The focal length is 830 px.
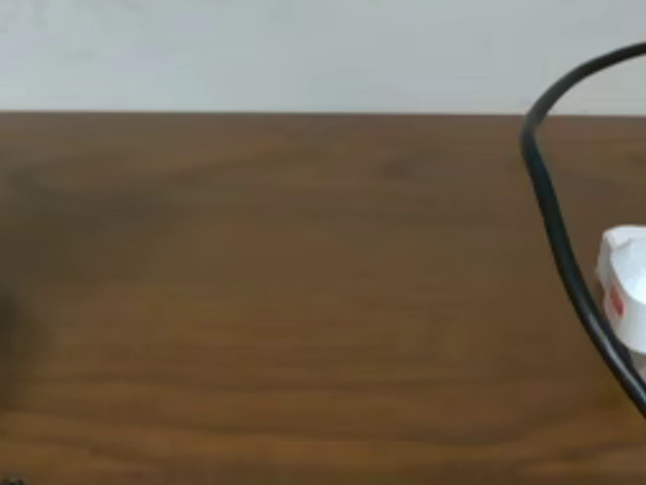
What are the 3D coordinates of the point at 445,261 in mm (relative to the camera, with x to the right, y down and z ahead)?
(66, 10, 436)

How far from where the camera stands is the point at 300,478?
1.033 ft

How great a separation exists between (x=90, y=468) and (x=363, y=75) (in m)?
0.352

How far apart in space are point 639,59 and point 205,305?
362 millimetres

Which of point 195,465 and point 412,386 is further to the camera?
point 412,386

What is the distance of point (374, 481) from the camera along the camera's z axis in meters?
0.312

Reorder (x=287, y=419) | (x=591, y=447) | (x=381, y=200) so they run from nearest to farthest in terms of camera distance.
(x=591, y=447), (x=287, y=419), (x=381, y=200)

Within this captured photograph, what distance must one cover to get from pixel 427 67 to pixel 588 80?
118 mm

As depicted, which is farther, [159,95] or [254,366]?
[159,95]

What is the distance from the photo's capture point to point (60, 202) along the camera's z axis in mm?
504

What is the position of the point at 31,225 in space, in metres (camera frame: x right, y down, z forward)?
(-0.162, -0.009, 0.485)

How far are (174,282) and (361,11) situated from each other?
0.242 metres

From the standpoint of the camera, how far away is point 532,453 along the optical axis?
12.53 inches

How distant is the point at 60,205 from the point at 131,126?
0.110 metres

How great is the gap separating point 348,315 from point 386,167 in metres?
0.156

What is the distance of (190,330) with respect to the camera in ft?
1.298

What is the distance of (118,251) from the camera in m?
0.458

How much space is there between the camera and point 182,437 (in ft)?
1.106

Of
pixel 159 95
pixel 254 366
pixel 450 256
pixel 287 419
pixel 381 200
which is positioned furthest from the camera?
pixel 159 95

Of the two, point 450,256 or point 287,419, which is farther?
point 450,256

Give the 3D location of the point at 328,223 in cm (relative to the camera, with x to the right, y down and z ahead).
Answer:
(0.4, -1.1, 47.5)

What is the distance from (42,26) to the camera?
23.19 inches

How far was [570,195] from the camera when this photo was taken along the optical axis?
0.491m
